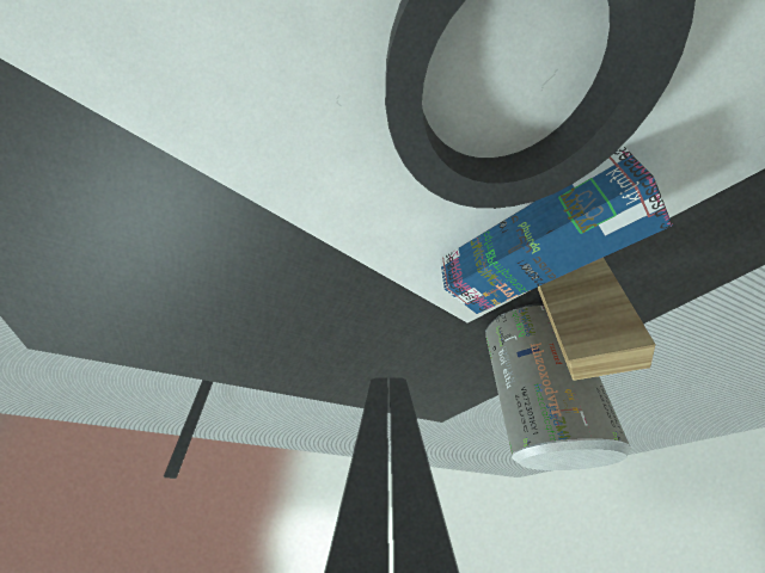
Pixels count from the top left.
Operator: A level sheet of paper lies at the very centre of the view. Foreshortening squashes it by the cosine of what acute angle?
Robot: about 50 degrees
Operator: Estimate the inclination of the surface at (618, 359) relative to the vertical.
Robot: about 90 degrees
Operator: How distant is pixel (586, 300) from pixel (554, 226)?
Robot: about 2.3 in
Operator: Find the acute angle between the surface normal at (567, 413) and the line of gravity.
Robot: about 90 degrees
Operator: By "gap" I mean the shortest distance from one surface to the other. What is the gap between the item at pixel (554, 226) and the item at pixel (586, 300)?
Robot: about 0.5 in
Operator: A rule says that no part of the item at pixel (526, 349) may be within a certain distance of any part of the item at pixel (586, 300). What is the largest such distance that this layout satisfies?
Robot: about 0.7 in
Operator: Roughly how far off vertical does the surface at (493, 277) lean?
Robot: about 90 degrees
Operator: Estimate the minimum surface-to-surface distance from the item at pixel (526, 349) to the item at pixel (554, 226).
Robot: about 2.0 in
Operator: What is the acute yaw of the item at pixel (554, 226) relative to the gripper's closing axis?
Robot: about 44 degrees
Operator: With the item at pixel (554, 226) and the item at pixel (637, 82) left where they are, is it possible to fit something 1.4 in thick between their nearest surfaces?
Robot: no
